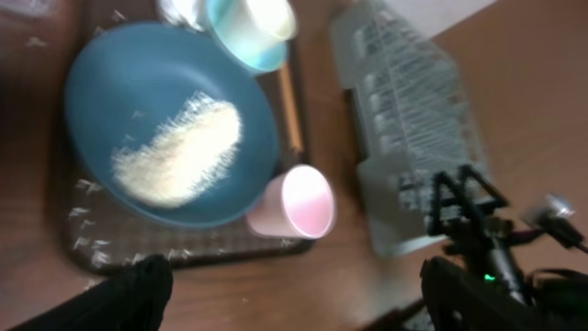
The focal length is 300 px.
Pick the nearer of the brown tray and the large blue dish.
brown tray
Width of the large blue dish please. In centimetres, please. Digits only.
20.0
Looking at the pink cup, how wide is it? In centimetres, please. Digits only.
8.2
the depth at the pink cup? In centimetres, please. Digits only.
30.9
